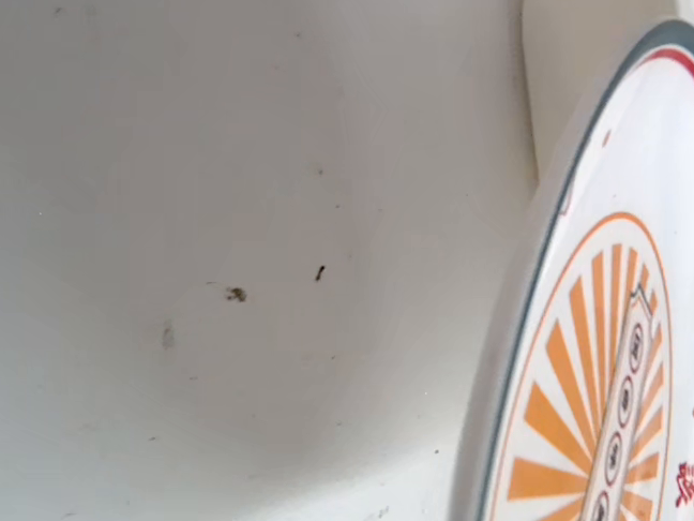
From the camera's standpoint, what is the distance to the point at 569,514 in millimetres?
137

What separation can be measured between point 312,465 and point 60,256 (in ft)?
0.31

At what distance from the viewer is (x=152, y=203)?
0.693 ft

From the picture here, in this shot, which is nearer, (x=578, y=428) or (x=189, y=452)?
(x=578, y=428)

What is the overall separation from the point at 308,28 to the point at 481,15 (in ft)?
0.30

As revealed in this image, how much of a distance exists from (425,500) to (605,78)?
17.7 cm

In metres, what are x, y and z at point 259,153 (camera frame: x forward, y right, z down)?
(0.233, -0.026, -0.032)

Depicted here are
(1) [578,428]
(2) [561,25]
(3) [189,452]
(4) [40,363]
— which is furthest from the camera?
(2) [561,25]

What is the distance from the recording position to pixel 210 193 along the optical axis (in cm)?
22.2

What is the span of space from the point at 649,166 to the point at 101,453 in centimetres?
15.2

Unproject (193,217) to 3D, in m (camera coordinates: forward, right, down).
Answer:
(0.218, -0.043, -0.013)

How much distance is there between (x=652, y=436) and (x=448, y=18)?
0.18m

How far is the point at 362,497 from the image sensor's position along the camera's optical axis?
24.6 centimetres

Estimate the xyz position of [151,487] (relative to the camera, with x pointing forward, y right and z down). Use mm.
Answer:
(204, -50, 56)

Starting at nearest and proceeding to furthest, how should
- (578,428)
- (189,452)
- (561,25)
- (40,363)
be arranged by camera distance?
(578,428) → (40,363) → (189,452) → (561,25)

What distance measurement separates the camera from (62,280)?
195 millimetres

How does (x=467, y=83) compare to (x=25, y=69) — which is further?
(x=467, y=83)

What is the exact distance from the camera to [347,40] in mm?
259

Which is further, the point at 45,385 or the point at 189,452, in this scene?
the point at 189,452

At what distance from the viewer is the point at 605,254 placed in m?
0.14

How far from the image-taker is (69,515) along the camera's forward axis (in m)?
0.19

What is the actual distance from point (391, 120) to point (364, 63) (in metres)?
0.02

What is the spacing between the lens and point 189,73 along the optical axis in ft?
0.73
